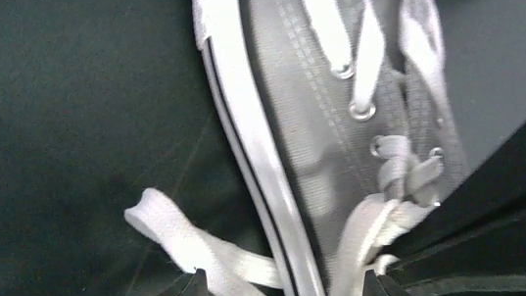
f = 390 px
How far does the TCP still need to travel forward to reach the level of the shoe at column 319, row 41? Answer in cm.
I'd say 6.1 centimetres.
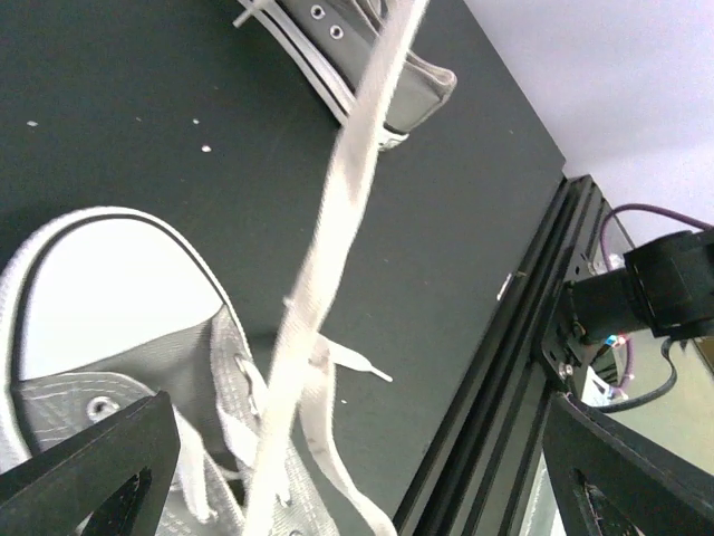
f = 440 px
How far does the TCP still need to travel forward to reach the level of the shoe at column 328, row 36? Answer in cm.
I'd say 26.2 centimetres.
